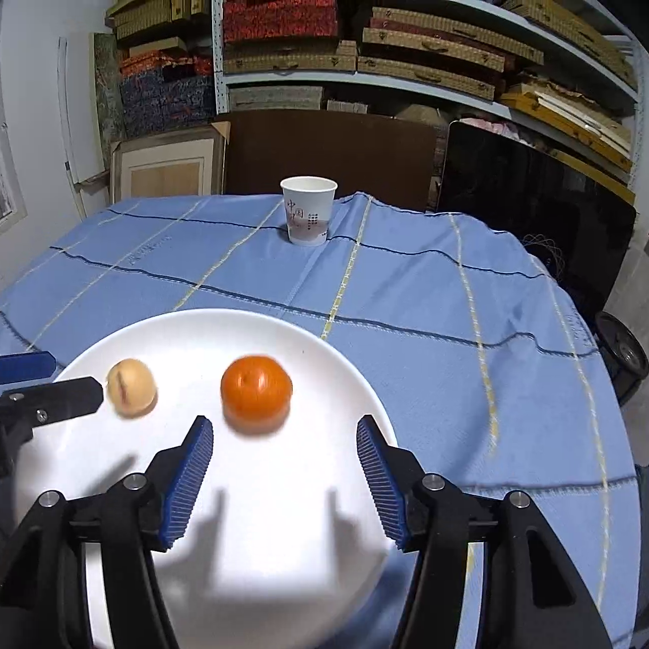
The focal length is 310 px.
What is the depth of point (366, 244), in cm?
41.1
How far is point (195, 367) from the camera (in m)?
0.24
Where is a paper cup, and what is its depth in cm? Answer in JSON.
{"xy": [308, 209], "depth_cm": 36.7}
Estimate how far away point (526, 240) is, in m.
0.91
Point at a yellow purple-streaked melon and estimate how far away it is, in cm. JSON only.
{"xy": [131, 386], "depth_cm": 19.6}
